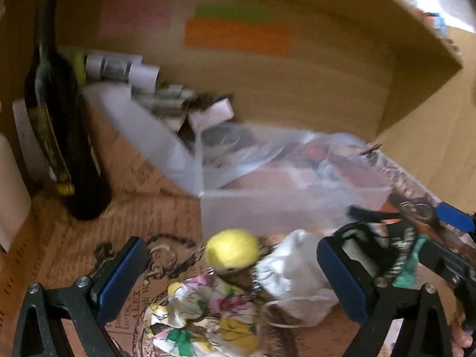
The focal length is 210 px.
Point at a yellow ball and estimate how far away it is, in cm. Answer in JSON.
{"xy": [233, 248], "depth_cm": 16.3}
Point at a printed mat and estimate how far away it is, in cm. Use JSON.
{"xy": [152, 205], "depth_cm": 25.1}
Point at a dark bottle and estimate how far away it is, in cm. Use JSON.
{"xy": [62, 131], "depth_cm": 16.1}
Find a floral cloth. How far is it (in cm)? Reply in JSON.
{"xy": [205, 321], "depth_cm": 14.1}
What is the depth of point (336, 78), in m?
0.377
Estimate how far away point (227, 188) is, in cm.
29.6
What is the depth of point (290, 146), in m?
0.354
